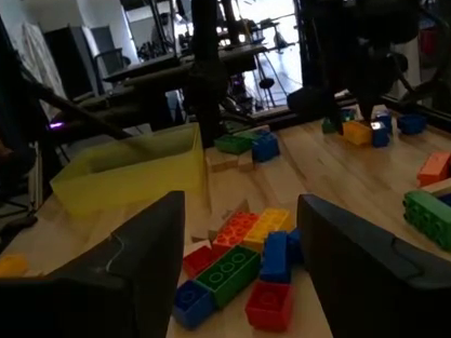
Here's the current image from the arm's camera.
> Which direction, as seen by the camera, would carry the orange brick @ (x=433, y=174) toward the green brick @ (x=231, y=273) rather than away from it: left or right? Format: JSON
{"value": "left"}
> Does the orange brick @ (x=433, y=174) fall inside the left half of the frame? Format: JSON
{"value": "no"}
